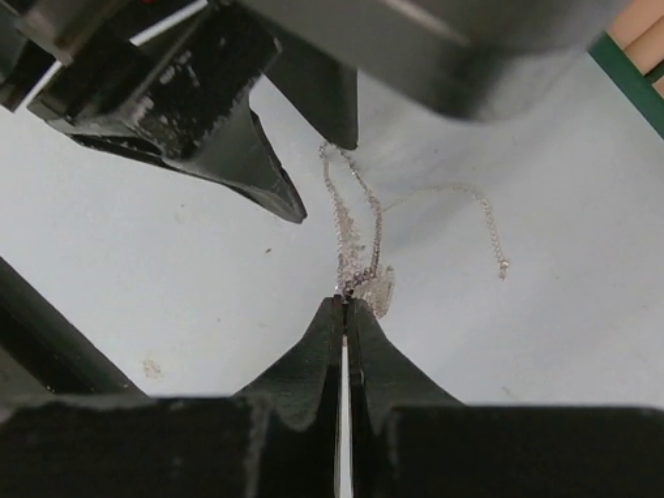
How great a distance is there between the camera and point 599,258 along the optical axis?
0.257 m

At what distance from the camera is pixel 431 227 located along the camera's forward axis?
262 millimetres

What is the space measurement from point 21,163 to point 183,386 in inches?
5.94

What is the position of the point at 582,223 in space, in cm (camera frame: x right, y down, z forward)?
(12.7, -1.3, 25.3)

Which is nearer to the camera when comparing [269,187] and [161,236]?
[269,187]

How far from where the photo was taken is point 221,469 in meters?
0.032

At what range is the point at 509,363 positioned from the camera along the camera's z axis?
0.911ft

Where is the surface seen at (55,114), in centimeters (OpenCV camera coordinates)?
(-5.7, -2.8, 10.6)

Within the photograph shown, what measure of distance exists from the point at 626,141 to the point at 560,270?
7.1 cm

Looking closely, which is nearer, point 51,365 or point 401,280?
point 401,280

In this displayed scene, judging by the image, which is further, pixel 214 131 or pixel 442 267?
pixel 442 267

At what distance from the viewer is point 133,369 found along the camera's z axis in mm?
302

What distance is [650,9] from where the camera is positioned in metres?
0.209

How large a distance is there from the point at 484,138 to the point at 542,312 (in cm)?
9.8

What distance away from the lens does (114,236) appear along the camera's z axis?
281 millimetres

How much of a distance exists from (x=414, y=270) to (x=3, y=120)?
0.229 metres

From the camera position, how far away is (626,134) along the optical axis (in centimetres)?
24.0

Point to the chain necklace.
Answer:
(351, 226)
